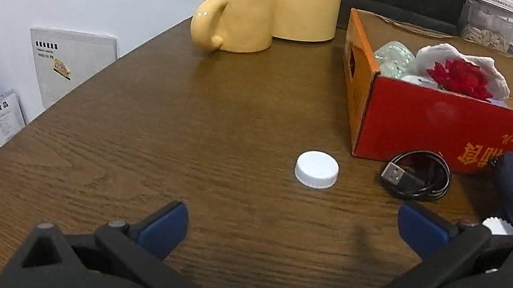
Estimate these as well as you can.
Input: From a fixed spot the same distance from both, which of the yellow mug or the white lid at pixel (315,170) would need less zoom to fill the frame?
Output: The yellow mug.
Input: Which way does the white lid slide in the picture if it's pulled away from the yellow mug, left or right?
Output: Right.
Input: If the white lid were put where the yellow mug is and the yellow mug where the white lid is, would the yellow mug be moving away from the camera?
Output: No.
Input: If you resized a life-size image of the white lid to match the actual dimensions of the yellow mug, would you be enlarging it?
Output: Yes.
Input: Zoomed in at the top of this image and scrolling down, which of the yellow mug or the white lid comes into view first?
Output: The yellow mug.
Input: If the yellow mug were mistakenly moved to exactly where the white lid is, would it shift to the left or right?
Output: Right.
